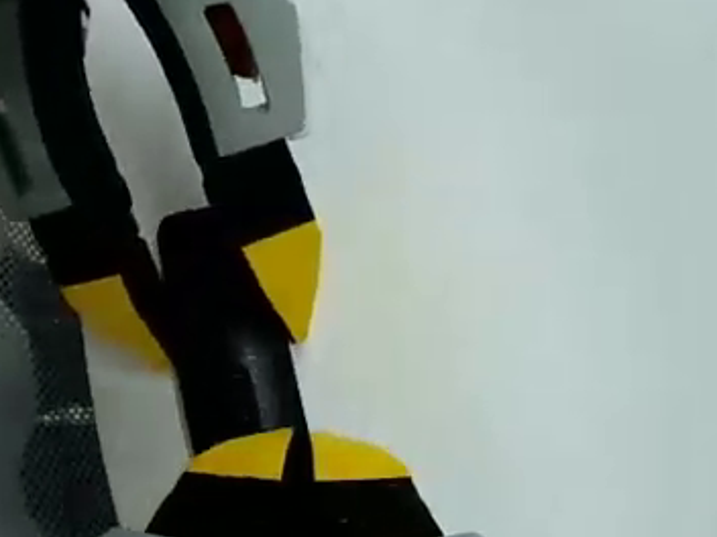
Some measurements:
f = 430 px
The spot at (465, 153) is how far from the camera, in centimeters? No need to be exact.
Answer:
Measured from the camera, the spot at (465, 153) is 17 cm away.
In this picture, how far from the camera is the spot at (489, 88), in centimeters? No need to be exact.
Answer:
From where the picture was taken, the spot at (489, 88) is about 18 cm away.
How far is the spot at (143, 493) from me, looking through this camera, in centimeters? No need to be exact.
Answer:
The distance from the camera to the spot at (143, 493) is 13 cm.
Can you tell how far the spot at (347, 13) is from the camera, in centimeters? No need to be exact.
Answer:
The distance between the lens and the spot at (347, 13) is 19 cm.
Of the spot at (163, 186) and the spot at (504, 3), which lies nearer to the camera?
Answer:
Between the spot at (504, 3) and the spot at (163, 186), the nearer to the camera turns out to be the spot at (163, 186).
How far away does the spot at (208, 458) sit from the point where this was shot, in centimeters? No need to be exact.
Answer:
The z-distance from the camera to the spot at (208, 458) is 9 cm.
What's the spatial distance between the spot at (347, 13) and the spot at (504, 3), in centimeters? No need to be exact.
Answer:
The distance from the spot at (347, 13) to the spot at (504, 3) is 9 cm.
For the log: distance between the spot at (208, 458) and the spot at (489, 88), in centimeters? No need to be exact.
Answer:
Measured in 3D, the distance from the spot at (208, 458) to the spot at (489, 88) is 18 cm.
